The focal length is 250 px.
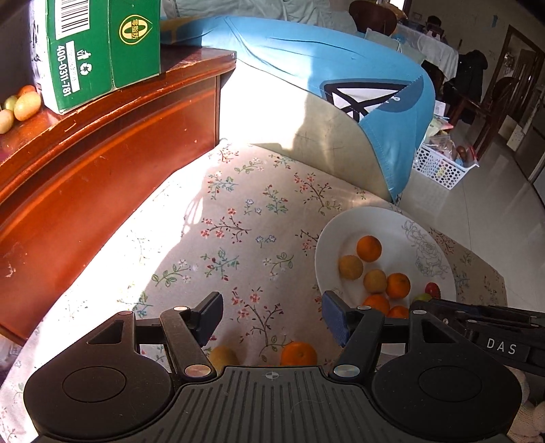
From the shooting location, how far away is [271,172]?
379 millimetres

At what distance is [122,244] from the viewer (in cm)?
27.4

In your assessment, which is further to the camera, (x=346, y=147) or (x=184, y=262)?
(x=346, y=147)

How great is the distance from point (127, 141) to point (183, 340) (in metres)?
0.259

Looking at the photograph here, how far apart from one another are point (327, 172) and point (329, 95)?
12.8 cm

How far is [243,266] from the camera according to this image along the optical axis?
0.281 m

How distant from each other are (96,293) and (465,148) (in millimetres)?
1548

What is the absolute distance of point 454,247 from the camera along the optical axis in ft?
1.108

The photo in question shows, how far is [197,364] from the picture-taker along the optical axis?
61 millimetres

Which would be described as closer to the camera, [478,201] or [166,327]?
[166,327]

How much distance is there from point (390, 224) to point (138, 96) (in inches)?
13.84

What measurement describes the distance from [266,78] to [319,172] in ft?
0.553

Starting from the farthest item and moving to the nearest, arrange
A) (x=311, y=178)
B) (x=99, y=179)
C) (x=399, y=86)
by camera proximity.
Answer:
(x=311, y=178) → (x=399, y=86) → (x=99, y=179)

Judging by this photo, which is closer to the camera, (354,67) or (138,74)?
(138,74)

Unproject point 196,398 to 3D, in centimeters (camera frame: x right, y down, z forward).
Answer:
(-1.8, 3.7, 4.8)

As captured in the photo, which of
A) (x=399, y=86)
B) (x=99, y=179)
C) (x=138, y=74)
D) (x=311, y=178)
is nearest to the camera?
(x=138, y=74)

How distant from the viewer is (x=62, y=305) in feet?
0.685

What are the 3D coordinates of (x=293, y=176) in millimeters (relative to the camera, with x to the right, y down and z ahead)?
(31, -88, 376)

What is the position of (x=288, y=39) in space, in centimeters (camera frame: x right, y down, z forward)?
(2.1, -26.5, 27.0)

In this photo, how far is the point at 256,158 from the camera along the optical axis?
392mm

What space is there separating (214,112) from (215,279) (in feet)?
0.887

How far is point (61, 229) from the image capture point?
0.661 feet

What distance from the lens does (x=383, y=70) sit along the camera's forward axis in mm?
249
